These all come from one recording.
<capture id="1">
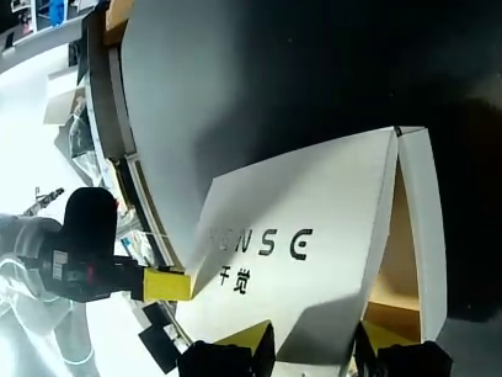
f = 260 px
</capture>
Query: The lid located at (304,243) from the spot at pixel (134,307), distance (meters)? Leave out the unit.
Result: 3.388
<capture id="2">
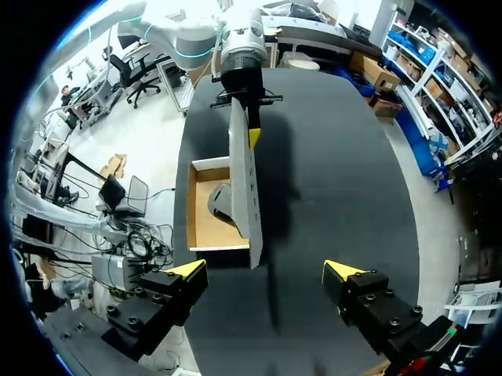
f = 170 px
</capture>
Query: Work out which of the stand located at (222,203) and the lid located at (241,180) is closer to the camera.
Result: lid
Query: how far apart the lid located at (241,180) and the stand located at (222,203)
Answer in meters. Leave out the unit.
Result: 0.179
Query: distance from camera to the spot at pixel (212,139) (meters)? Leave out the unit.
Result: 0.417
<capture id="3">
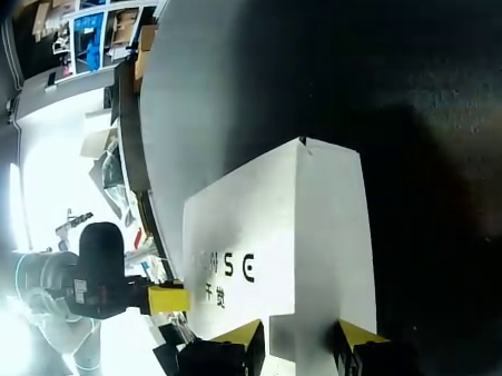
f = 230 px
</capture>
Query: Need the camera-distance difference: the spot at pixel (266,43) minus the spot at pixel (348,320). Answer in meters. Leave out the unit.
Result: 0.068
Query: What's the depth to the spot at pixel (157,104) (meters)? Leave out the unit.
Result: 0.497
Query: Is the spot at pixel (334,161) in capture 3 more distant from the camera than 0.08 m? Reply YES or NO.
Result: YES
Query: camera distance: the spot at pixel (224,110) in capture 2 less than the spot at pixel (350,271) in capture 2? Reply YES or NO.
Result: NO
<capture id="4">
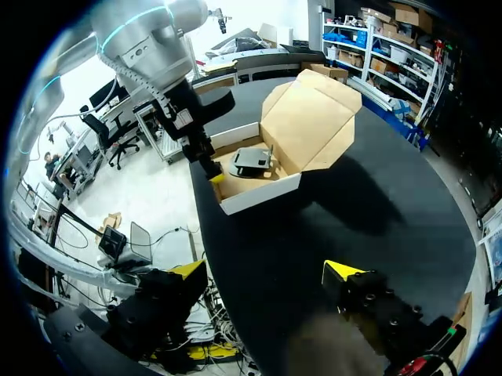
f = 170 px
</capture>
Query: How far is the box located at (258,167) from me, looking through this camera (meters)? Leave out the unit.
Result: 0.325
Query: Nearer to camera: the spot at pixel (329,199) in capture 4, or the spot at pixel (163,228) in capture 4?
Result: spot at pixel (329,199) in capture 4
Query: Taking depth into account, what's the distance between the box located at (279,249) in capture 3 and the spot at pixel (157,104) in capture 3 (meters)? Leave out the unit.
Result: 0.512
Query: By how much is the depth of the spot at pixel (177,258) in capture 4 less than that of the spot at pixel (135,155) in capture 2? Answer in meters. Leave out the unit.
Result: 0.377
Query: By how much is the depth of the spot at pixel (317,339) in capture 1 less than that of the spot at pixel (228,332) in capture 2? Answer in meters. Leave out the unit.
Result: 0.174
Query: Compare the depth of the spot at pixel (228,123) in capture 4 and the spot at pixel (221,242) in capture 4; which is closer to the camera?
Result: spot at pixel (221,242) in capture 4
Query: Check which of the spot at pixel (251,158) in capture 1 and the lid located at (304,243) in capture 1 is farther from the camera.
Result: spot at pixel (251,158) in capture 1
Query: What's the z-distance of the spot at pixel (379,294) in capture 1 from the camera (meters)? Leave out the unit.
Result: 0.184
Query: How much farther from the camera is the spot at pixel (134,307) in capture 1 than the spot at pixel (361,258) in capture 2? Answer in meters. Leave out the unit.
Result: 2.468
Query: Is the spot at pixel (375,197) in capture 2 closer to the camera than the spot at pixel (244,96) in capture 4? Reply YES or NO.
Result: YES
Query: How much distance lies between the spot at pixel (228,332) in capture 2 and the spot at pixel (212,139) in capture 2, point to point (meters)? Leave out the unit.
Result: 0.490
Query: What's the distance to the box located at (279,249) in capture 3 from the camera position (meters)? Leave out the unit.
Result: 0.103
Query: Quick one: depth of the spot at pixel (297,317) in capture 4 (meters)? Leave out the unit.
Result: 0.193
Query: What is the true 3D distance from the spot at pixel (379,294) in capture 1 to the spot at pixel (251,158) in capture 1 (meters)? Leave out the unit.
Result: 0.181
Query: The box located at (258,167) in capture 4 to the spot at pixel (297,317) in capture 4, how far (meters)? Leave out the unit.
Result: 0.275
